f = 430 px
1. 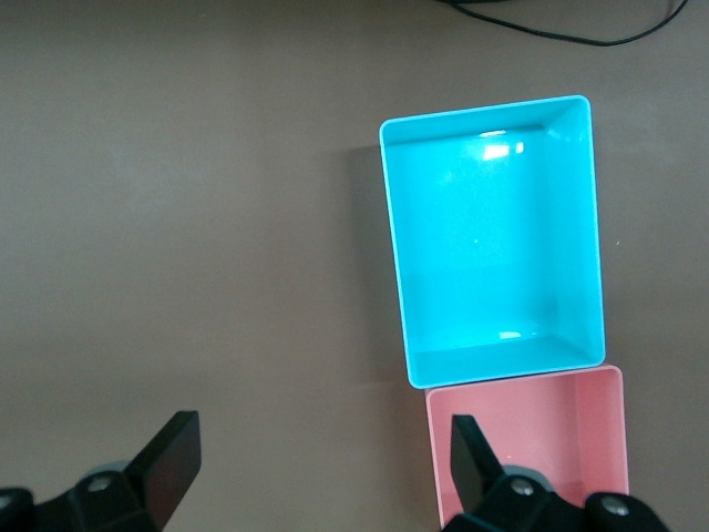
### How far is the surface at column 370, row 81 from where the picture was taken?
about 56.7 cm

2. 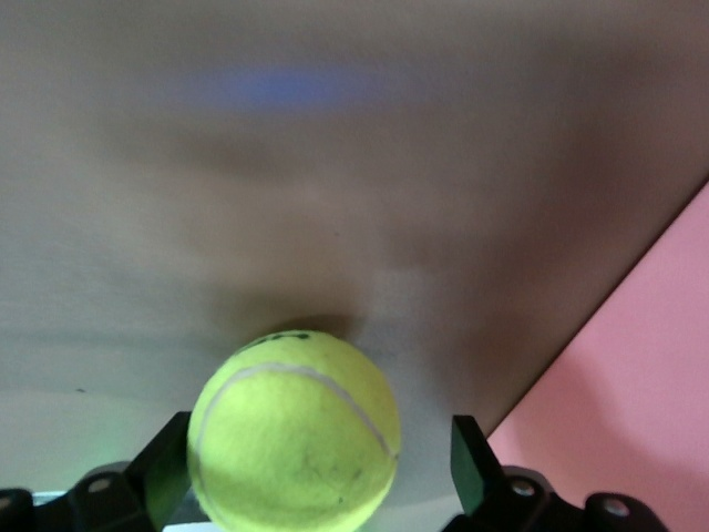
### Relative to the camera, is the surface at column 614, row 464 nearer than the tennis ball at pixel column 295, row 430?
no

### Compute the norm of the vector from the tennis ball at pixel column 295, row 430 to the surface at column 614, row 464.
about 11.5 cm

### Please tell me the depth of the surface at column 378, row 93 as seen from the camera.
about 9.6 cm

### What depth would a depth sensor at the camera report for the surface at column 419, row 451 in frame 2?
about 22.4 cm

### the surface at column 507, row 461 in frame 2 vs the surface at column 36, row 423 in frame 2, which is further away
the surface at column 507, row 461 in frame 2

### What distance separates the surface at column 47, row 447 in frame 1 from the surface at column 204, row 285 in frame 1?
about 34.7 cm

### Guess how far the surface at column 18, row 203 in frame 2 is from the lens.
about 10.2 cm

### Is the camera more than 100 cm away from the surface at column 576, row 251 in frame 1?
no

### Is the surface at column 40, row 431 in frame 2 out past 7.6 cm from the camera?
yes

